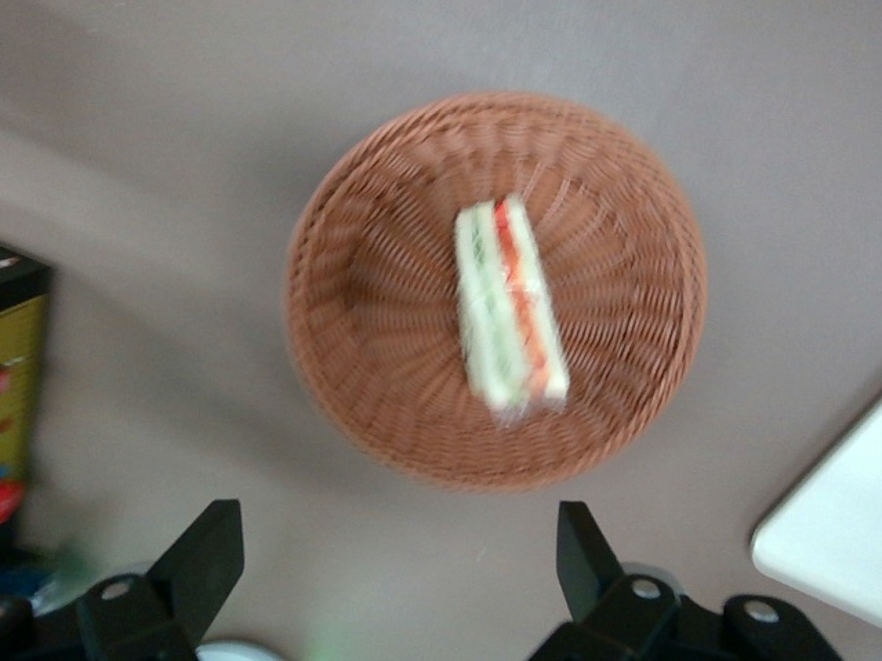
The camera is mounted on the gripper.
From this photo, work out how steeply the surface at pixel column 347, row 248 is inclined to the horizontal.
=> Approx. 62 degrees
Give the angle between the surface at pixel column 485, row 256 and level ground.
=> Approx. 52 degrees
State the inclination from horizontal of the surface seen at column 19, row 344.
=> Approx. 85 degrees
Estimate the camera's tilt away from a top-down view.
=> Approx. 23 degrees
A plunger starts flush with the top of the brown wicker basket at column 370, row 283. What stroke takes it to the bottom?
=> Approx. 45 mm
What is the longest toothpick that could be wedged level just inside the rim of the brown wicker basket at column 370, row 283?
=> Approx. 276 mm
